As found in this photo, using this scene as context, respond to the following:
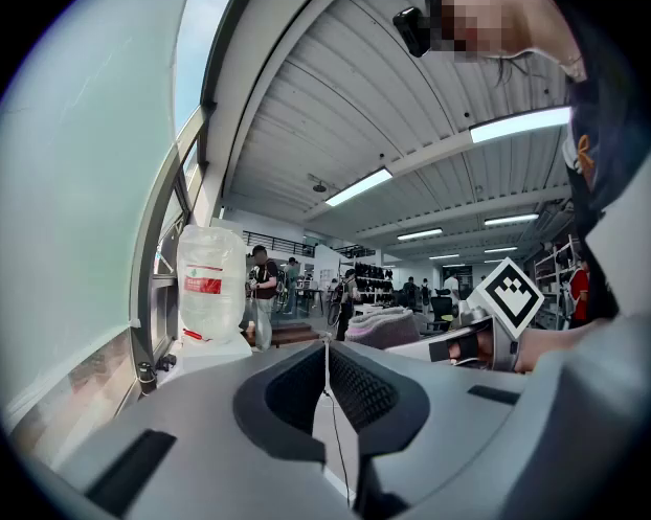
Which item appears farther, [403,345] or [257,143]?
[257,143]

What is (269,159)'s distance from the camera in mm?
2062

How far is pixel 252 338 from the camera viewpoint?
2.546 m

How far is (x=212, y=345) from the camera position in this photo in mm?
513

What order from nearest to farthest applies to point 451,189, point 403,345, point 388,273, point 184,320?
point 403,345 → point 184,320 → point 451,189 → point 388,273

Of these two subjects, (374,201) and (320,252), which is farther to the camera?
(320,252)

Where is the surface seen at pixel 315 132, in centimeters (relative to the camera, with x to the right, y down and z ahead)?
(-11.8, -154.8, 161.1)

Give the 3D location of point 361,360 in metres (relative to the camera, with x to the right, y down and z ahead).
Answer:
(0.020, 0.056, 0.078)

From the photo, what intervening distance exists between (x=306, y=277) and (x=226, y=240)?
4.018m

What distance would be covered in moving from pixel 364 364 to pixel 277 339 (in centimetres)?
308.6

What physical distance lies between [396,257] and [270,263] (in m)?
3.907

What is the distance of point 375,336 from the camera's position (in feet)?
0.502

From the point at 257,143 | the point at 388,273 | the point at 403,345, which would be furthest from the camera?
the point at 388,273

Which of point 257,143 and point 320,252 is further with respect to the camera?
point 320,252

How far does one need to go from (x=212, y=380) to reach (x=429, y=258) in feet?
18.582

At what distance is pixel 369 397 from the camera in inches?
2.48

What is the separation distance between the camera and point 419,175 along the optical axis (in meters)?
2.137

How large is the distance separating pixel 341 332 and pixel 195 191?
11.261ft

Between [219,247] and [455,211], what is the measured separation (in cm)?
411.2

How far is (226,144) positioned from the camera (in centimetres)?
144.2

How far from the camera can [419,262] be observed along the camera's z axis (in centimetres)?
466.4

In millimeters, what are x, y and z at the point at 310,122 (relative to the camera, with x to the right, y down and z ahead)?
(-170, -1571, 1474)

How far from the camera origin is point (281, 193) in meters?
2.967
